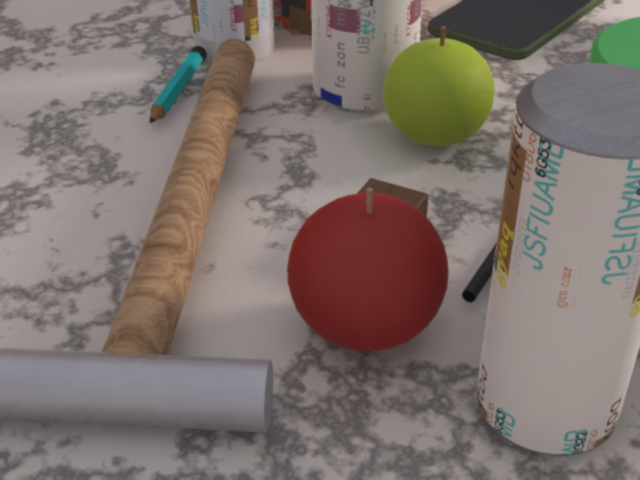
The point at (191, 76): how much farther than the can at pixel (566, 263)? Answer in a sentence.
It's 28.9 cm deeper.

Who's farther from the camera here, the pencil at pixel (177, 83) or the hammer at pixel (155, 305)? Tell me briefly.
the pencil

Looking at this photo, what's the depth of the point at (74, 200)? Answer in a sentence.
That's 46.0 cm.

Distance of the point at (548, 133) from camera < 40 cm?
yes

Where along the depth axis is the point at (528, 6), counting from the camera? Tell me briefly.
Somewhere near 63.1 cm.

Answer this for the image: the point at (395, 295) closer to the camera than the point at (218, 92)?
yes

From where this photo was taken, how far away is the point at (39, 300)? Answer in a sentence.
It's about 39.8 cm away.

